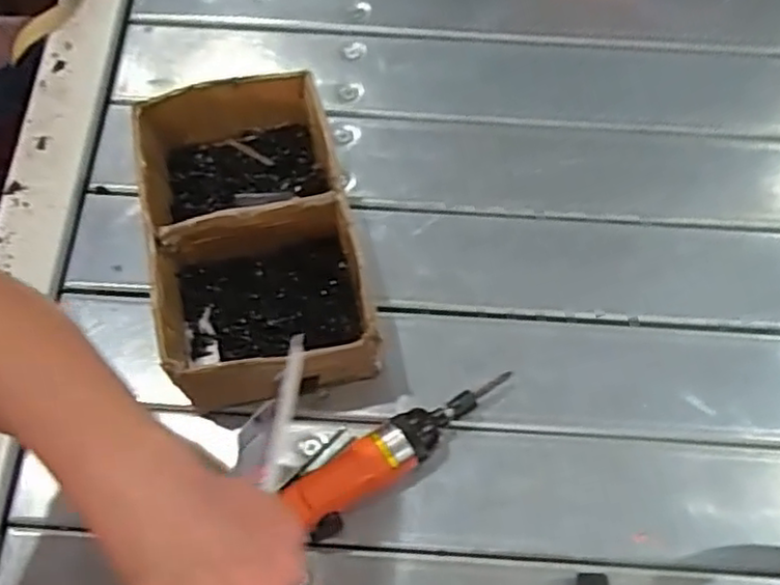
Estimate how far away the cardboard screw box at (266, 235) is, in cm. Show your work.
Endpoints: (206, 82), (272, 394)
Physical size ≈ 25.8 cm
Size in the image = √((272 - 206)² + (394 - 82)²) = 319 px
Focal length ≈ 710 px
Depth = focal length · physical size / size in the image = 710 · 25.8 / 319 = 57.4 cm
